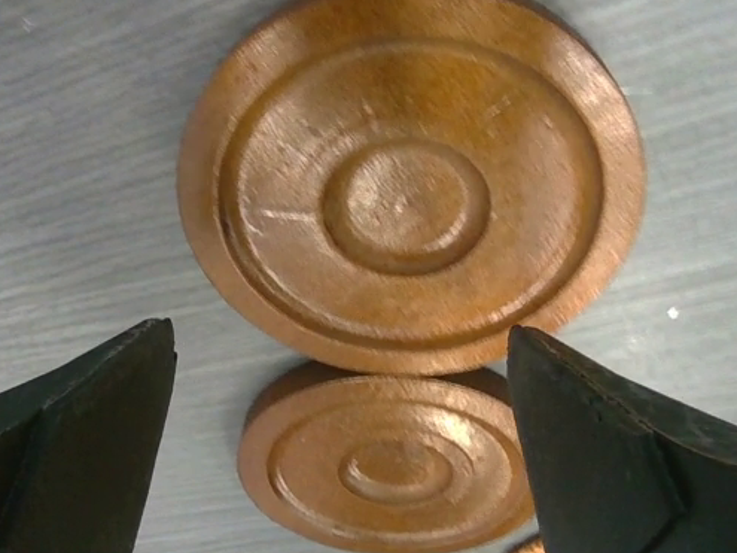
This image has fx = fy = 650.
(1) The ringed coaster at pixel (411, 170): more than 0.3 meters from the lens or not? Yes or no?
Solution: no
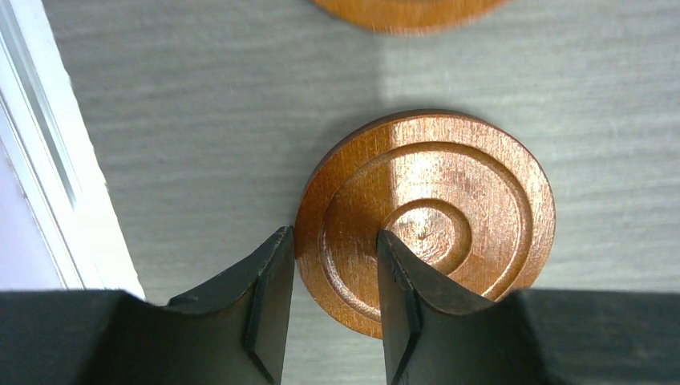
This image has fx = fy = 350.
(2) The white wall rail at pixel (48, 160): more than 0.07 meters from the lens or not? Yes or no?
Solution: yes
